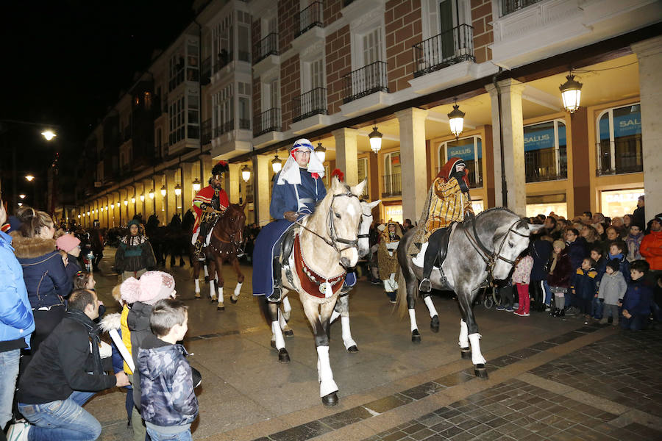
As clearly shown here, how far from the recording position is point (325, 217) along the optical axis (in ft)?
14.6

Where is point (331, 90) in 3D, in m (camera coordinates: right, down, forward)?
(0.02, -5.48, 16.83)

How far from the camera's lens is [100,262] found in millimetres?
21703

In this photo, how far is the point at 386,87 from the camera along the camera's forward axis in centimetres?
1455

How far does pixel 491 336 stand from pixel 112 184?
1891 inches

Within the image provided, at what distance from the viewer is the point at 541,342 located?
20.3ft

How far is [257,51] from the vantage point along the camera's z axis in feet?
69.7

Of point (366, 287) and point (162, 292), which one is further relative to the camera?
point (366, 287)

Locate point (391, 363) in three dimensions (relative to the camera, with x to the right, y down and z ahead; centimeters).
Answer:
(82, 194, 539)

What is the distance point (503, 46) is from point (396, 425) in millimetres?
10539

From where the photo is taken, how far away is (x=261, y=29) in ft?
69.2

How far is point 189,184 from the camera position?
91.7 ft

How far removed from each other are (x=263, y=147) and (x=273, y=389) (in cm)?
1721

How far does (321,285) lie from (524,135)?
15575 mm

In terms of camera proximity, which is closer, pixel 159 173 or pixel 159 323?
pixel 159 323

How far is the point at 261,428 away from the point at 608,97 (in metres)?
16.1

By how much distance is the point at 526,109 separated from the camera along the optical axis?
15.2m

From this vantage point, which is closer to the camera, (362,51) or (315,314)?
(315,314)

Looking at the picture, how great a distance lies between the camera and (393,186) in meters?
22.6

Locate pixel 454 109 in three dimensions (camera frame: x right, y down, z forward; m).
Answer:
(3.62, -3.25, 11.64)

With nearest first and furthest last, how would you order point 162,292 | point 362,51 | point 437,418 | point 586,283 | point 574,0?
point 162,292
point 437,418
point 586,283
point 574,0
point 362,51

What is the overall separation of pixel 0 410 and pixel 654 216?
10563 millimetres

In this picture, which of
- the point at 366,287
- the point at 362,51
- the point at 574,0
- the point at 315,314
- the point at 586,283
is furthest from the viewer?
the point at 362,51
